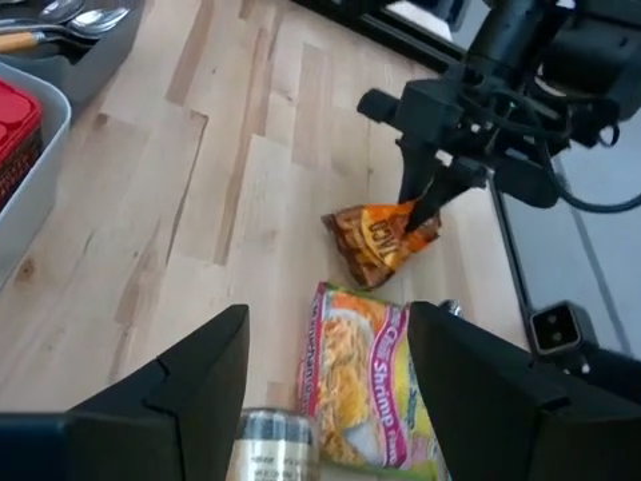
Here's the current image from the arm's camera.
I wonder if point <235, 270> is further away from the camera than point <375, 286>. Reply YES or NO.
NO.

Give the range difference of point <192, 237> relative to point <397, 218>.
-6.9 cm.

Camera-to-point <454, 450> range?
8.5 cm.

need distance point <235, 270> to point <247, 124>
16.6 cm.

